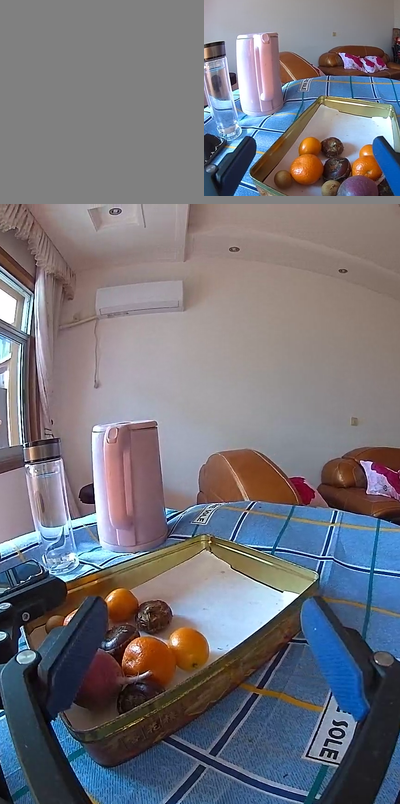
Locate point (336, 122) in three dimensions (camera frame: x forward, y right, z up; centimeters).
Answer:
(33.4, 8.1, -5.8)

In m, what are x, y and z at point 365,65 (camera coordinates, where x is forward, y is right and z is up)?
(2.440, 1.168, 0.606)

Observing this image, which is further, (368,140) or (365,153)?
(368,140)

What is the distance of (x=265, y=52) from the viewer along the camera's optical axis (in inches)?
11.61

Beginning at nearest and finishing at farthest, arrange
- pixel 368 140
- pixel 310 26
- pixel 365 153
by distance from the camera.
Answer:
1. pixel 365 153
2. pixel 368 140
3. pixel 310 26

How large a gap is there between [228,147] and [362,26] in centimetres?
366.2

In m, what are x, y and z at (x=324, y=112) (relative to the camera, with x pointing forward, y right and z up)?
(0.368, 0.057, -0.037)

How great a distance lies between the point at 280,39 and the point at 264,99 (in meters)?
2.277

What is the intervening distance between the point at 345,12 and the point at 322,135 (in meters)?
3.230

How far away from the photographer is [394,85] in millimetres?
425

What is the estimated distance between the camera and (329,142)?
0.240m

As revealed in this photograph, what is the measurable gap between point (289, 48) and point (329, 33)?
3.011 feet

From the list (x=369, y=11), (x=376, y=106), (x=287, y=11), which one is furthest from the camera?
(x=369, y=11)

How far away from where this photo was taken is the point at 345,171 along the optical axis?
0.174 meters

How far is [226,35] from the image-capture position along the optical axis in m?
1.944

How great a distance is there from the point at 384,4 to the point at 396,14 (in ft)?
2.031

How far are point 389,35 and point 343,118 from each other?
4.528 metres

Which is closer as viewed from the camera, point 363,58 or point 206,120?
point 206,120

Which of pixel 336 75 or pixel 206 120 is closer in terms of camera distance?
pixel 206 120

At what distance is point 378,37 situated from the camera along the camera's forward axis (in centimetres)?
333.5

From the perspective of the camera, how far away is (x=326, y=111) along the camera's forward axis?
37.1 cm

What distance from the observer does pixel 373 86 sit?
446mm

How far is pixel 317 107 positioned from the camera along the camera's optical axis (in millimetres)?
373
